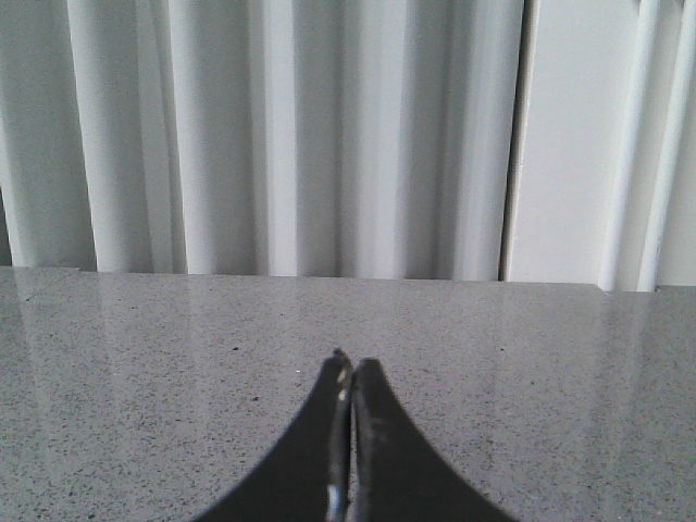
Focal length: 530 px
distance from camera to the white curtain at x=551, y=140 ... 639 mm
